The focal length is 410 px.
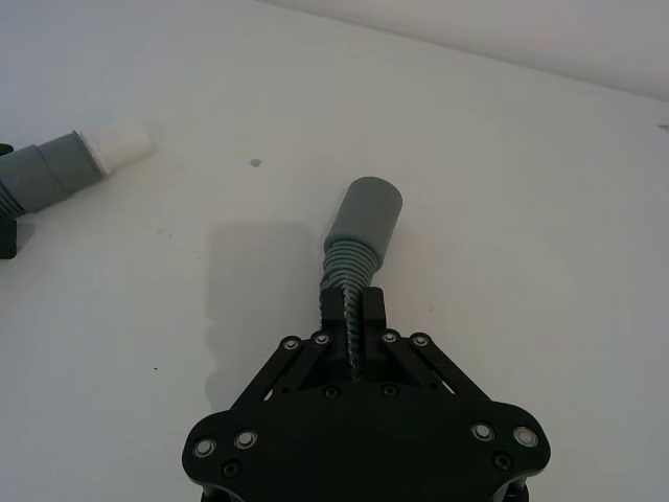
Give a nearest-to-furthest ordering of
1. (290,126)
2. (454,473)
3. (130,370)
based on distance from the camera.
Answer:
(454,473)
(130,370)
(290,126)

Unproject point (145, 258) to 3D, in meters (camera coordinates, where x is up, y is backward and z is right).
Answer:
(-0.003, -0.181, -0.082)

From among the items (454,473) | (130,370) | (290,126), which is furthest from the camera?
(290,126)

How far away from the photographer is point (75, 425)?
0.502 feet

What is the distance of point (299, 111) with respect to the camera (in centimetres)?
22.6

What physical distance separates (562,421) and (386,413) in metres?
0.096

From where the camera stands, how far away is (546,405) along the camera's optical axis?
164 millimetres

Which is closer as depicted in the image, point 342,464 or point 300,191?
point 342,464

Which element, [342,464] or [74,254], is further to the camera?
[74,254]

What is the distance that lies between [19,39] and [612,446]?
390mm

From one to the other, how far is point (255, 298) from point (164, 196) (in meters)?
0.070

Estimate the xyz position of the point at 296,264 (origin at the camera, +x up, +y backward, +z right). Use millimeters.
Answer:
(-6, -179, -15)

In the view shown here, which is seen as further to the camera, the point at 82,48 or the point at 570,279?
the point at 82,48

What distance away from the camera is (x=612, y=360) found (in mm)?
175

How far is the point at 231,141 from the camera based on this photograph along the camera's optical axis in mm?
211

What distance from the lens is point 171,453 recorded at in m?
0.147

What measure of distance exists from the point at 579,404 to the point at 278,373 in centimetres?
12.4

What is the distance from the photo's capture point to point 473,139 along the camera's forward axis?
228 mm

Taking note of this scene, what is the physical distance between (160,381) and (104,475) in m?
0.036

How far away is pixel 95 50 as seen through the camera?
0.260 metres

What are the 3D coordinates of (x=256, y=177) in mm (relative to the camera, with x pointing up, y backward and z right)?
(36, -200, -36)

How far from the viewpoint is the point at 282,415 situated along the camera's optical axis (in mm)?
109

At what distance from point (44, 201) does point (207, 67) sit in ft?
0.397
